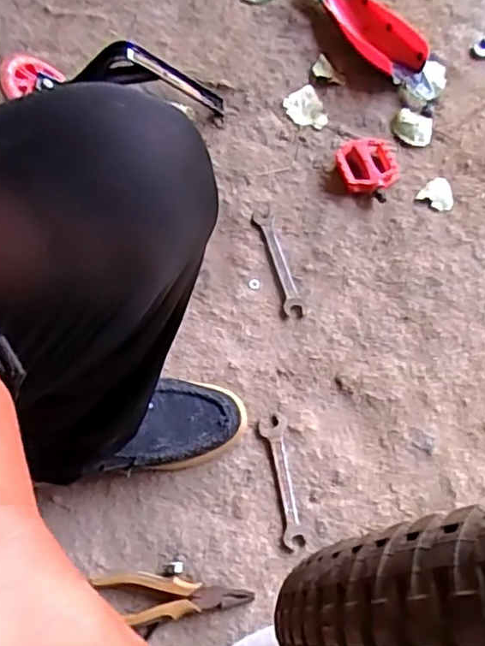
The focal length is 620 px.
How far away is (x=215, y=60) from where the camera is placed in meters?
0.949

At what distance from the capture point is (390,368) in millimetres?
743

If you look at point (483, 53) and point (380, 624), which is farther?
point (483, 53)

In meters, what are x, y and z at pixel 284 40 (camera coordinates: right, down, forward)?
(0.063, -0.425, 0.948)

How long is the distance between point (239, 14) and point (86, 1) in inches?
9.72

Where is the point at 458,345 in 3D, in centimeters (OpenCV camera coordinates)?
(26.2, 2.7, 75.0)

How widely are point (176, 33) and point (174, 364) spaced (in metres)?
0.537

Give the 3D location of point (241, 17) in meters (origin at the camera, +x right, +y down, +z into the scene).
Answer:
(-0.002, -0.473, 0.978)

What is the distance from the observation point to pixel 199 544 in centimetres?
67.9

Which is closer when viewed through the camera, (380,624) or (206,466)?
(380,624)

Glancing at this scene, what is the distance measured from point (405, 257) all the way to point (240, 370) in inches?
10.22

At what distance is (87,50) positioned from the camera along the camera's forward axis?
95.3 cm

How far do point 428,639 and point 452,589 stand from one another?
15 mm

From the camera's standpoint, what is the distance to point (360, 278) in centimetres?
79.9

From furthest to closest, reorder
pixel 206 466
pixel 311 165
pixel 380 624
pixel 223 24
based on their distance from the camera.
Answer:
1. pixel 223 24
2. pixel 311 165
3. pixel 206 466
4. pixel 380 624

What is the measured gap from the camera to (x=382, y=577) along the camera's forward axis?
17.3cm

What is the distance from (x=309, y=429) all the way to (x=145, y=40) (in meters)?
0.658

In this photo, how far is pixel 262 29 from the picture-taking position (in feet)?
3.191

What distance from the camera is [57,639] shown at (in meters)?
0.177

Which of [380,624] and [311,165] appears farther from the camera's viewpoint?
[311,165]

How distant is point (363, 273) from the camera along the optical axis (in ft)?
2.625

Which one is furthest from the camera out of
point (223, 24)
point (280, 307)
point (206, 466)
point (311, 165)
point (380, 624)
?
point (223, 24)

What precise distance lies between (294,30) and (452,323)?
51.5 cm
